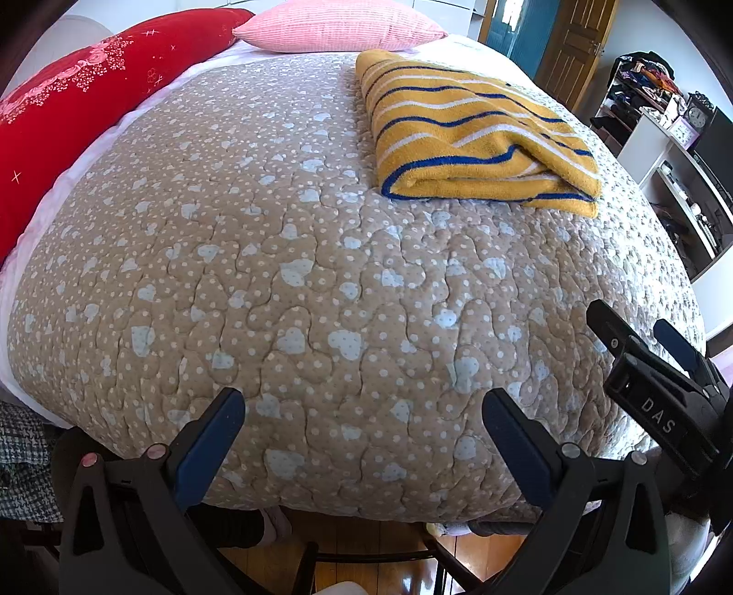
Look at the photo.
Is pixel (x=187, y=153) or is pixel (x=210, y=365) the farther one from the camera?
pixel (x=187, y=153)
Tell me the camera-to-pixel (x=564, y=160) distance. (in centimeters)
15.0 cm
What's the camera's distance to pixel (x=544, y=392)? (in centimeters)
13.3 cm
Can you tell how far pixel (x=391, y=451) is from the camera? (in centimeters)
11.9 cm
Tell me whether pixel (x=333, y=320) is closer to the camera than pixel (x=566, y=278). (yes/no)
yes
